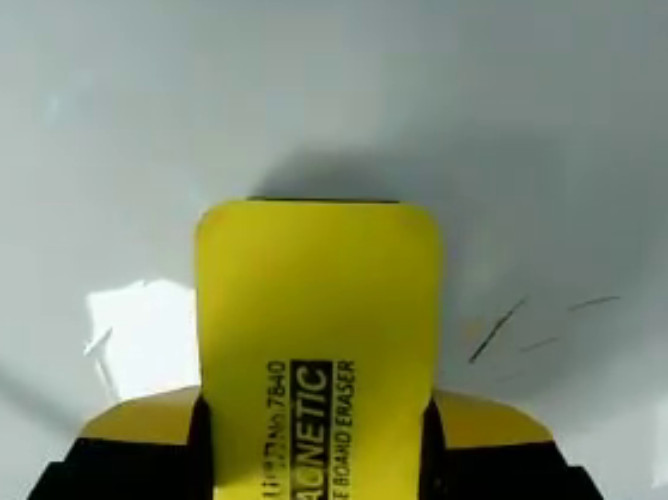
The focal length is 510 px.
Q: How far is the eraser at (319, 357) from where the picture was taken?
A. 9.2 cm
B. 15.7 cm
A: A
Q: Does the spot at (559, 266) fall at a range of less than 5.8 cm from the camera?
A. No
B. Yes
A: A
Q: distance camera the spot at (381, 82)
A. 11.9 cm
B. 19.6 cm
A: A
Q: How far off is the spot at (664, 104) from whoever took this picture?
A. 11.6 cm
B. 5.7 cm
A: A
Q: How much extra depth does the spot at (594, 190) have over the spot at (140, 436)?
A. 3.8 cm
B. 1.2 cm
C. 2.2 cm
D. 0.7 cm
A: A
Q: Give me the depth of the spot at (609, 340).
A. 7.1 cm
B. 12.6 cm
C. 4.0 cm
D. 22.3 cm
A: B
